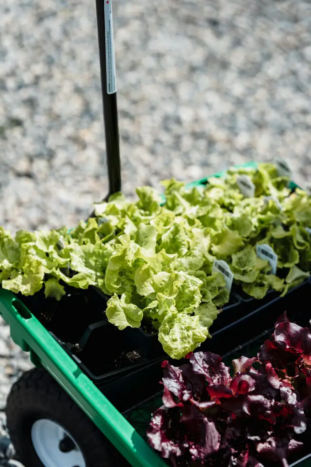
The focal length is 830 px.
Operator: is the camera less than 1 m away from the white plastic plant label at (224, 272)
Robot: No
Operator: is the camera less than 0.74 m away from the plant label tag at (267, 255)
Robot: No
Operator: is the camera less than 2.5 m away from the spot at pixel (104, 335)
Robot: Yes
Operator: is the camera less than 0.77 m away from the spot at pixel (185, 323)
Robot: No
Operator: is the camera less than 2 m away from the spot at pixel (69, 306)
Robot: Yes
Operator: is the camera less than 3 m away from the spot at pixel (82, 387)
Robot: Yes
